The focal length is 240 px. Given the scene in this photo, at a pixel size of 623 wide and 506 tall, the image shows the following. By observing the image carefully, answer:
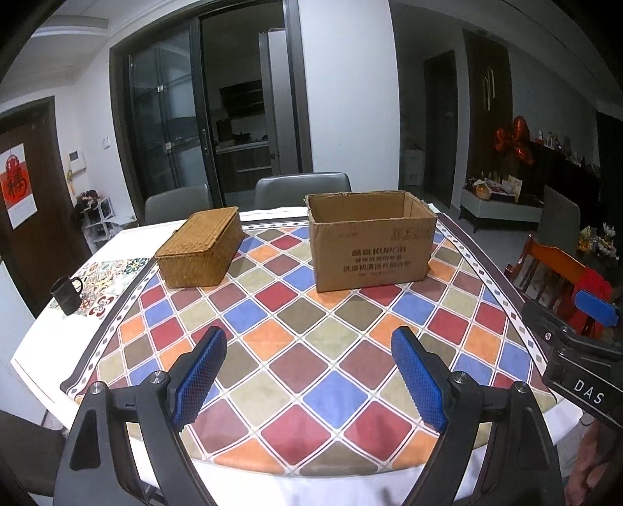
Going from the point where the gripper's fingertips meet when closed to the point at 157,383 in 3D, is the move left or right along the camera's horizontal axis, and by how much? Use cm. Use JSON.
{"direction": "left", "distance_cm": 5.4}

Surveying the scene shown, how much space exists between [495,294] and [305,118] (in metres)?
1.396

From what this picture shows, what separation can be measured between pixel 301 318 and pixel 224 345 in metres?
0.311

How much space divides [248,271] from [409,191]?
3261mm

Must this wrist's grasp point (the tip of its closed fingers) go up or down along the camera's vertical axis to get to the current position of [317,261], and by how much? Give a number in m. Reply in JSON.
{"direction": "up", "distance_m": 0.040}

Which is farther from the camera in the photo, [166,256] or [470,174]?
[470,174]

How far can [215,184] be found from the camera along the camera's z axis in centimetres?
164.7

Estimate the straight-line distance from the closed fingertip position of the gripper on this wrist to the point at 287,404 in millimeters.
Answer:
217

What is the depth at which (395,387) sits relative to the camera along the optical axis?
285 millimetres

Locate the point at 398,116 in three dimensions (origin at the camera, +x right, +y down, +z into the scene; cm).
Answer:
(58.4, -95.7, 125.3)

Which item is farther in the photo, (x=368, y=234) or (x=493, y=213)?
(x=493, y=213)

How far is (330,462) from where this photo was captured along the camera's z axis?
0.208m

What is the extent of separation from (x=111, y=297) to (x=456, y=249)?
0.957 meters

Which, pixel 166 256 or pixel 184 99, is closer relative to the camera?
pixel 166 256

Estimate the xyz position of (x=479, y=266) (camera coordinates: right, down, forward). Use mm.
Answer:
(422, 4, 483)

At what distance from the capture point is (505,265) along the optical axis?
1.584 metres

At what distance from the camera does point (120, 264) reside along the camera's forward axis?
64.6cm

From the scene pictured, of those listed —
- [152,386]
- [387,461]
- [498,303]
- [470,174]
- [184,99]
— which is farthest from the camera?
[470,174]

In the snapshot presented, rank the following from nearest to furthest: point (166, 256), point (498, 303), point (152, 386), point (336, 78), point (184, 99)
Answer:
point (152, 386)
point (498, 303)
point (166, 256)
point (336, 78)
point (184, 99)

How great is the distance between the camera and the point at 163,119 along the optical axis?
1341 millimetres

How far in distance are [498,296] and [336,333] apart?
36.6cm

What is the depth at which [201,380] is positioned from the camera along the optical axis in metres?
0.081

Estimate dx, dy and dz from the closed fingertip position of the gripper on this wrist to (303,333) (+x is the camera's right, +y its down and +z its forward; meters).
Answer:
(-0.008, 0.079, 0.255)

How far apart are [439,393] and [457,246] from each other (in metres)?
0.625

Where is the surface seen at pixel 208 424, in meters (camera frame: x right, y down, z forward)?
(-0.137, 0.217, 0.252)

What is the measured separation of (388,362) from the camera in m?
0.322

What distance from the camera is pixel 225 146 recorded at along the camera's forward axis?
3234 millimetres
